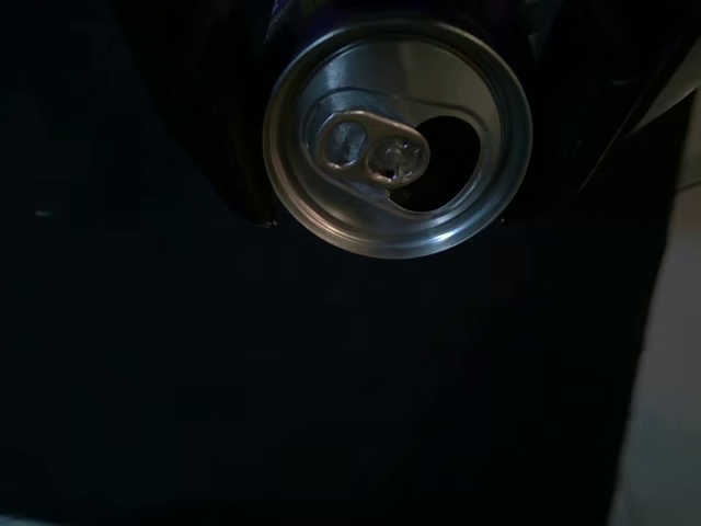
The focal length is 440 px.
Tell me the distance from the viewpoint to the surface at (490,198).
The depth is 3.5 inches.
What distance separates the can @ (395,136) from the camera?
It's roughly 3.1 inches from the lens.
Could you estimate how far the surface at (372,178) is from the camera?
Approximately 3.4 inches.
